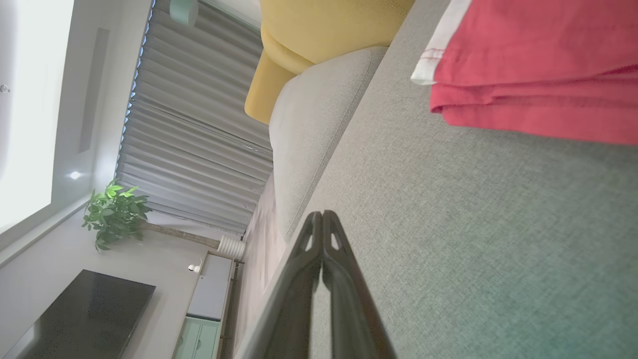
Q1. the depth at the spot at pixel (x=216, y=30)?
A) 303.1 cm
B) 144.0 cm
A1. A

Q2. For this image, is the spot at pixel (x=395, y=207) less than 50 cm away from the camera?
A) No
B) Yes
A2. B

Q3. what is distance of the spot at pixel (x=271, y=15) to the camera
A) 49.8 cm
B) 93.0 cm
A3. B

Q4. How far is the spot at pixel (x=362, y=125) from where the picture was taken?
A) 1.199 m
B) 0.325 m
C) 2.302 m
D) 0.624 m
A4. B

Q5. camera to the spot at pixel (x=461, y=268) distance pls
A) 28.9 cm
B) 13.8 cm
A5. B

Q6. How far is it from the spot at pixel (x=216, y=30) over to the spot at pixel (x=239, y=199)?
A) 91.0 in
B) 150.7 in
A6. A

